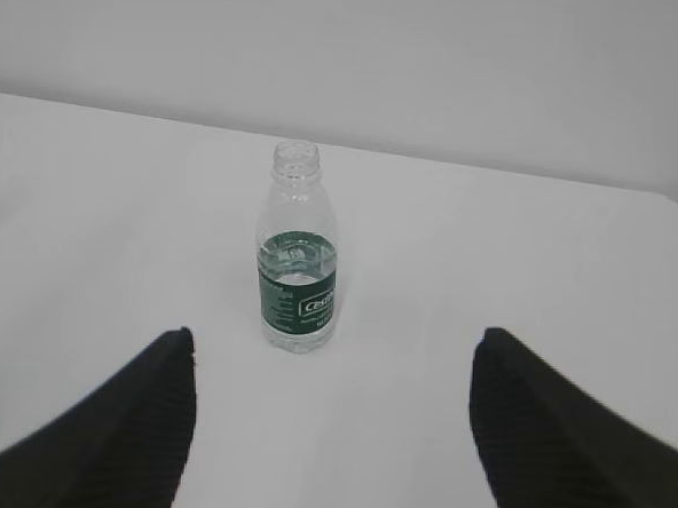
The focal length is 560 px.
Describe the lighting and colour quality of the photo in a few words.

Soft, even lighting with muted colours.

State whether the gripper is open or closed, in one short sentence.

The gripper is open.

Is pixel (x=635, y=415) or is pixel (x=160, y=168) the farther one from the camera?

pixel (x=160, y=168)

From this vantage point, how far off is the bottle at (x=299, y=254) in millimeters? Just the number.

387

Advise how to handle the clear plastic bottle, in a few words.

Grip gently around the middle, keeping it upright.

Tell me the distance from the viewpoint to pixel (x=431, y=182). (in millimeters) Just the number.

633

